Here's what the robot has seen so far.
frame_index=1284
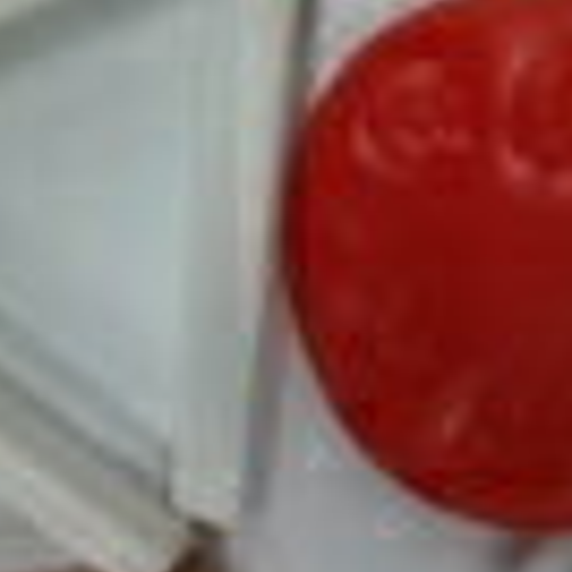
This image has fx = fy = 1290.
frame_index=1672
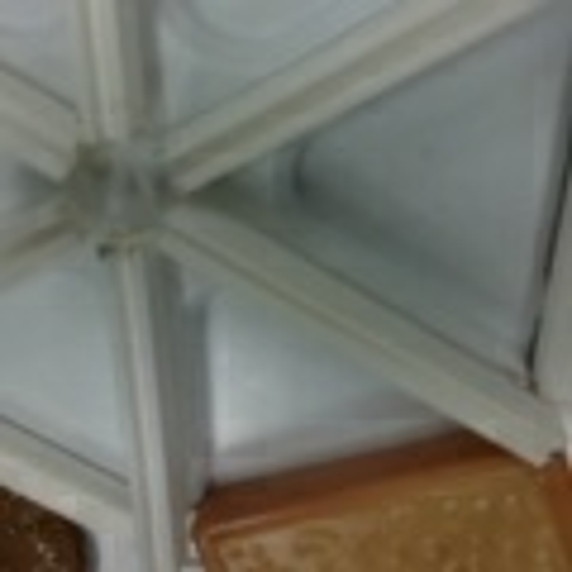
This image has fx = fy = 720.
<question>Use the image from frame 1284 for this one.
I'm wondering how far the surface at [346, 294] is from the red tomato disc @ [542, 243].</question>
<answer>about 27 mm</answer>
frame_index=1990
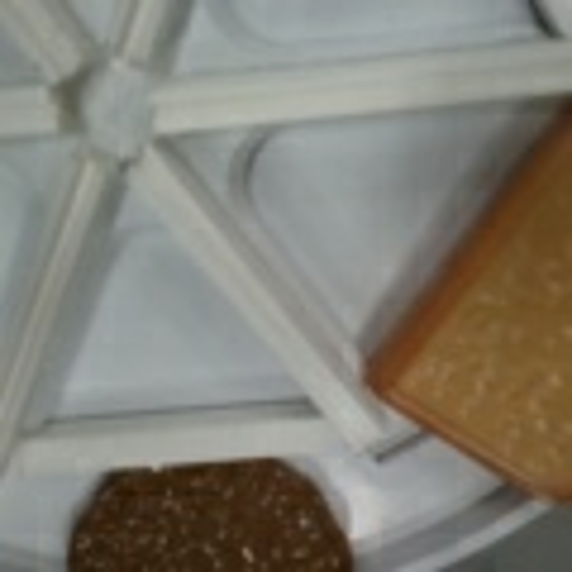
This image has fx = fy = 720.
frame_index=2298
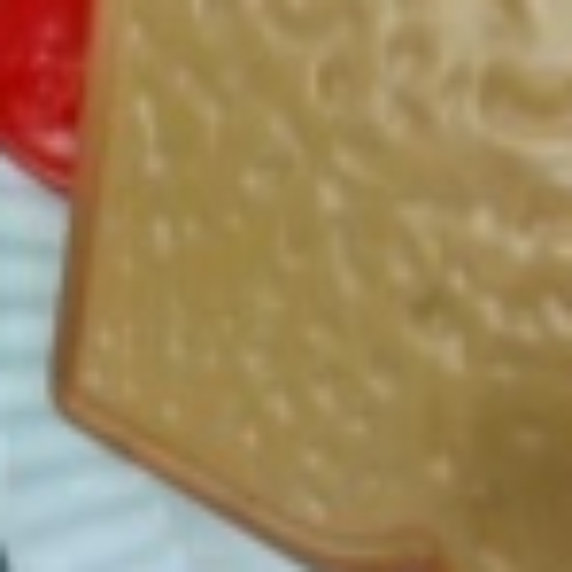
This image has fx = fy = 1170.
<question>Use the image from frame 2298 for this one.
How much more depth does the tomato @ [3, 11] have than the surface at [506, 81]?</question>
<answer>about 57 mm</answer>
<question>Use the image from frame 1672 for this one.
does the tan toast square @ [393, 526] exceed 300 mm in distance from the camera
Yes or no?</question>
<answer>no</answer>
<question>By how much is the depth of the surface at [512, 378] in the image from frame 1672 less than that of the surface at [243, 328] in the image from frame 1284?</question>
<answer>31 mm</answer>
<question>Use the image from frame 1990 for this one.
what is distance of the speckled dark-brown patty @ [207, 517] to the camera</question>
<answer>about 188 mm</answer>
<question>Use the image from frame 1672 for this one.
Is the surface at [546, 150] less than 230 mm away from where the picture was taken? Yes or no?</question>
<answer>yes</answer>
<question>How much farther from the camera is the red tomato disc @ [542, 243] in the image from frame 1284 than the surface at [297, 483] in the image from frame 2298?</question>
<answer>39 mm</answer>
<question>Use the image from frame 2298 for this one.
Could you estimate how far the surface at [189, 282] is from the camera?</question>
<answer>about 122 mm</answer>
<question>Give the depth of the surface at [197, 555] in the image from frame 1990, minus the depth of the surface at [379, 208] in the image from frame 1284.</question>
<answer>28 mm</answer>
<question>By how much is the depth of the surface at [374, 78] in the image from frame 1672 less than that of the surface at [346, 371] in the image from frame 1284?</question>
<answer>64 mm</answer>
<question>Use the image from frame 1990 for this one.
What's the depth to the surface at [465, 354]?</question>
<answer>about 157 mm</answer>
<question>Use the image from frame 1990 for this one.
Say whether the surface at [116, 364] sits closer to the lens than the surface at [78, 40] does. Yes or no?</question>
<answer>no</answer>
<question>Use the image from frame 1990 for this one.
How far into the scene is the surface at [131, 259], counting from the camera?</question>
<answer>about 163 mm</answer>
